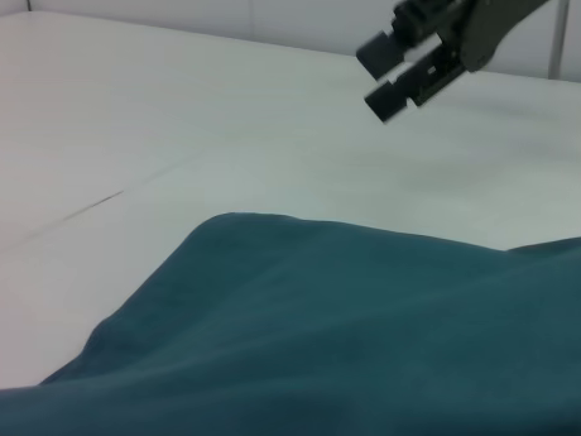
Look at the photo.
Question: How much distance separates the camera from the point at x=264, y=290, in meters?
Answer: 0.411 meters

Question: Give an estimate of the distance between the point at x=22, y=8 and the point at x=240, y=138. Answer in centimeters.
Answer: 64.0 centimeters

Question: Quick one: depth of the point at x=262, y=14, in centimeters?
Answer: 97.2 centimeters

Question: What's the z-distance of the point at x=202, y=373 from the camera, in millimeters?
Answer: 332 millimeters

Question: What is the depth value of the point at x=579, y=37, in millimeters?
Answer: 798 millimeters

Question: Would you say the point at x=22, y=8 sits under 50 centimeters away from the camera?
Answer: nope

